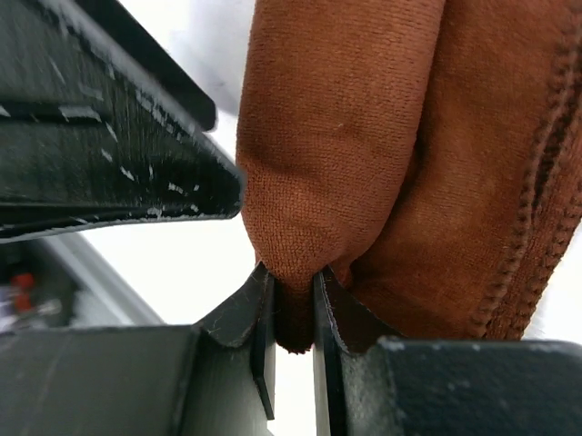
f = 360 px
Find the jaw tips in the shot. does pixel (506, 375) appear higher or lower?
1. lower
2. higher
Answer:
1.
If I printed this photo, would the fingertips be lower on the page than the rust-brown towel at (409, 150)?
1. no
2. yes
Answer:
2.
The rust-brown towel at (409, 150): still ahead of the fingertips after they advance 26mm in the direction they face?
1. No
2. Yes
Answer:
1.
